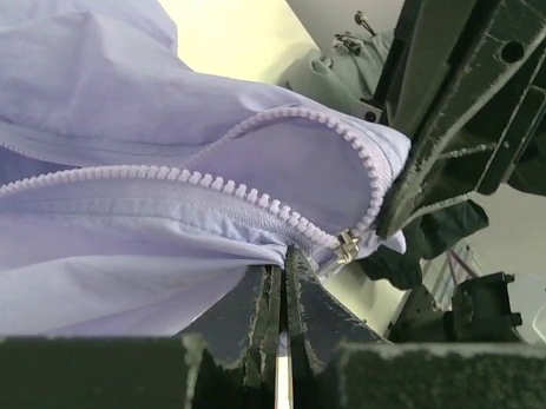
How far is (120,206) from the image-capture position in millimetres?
148

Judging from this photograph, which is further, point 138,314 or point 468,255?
point 468,255

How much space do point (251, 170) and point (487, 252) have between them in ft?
2.428

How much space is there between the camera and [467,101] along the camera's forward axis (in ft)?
0.524

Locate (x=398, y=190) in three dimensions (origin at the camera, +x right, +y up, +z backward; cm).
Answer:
(4.1, 0.5, -15.0)

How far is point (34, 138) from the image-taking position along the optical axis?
236 millimetres

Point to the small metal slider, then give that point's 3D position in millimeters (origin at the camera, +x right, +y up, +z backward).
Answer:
(348, 246), at (24, -13, -144)

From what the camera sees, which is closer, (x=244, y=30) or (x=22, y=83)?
(x=22, y=83)

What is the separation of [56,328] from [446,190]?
15.7cm

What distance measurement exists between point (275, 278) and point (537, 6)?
135 millimetres

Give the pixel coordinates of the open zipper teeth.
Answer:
(145,172)

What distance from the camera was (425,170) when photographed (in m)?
0.154

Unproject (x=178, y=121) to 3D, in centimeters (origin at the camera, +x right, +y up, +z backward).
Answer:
(-3.7, 3.2, -18.2)

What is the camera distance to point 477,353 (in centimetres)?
3.2

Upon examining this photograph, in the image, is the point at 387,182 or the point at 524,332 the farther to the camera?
the point at 524,332

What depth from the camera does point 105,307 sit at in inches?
5.84

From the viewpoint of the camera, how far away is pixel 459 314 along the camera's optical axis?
1.582ft

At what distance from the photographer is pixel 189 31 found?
1.777 ft

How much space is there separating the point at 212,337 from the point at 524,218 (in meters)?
0.775
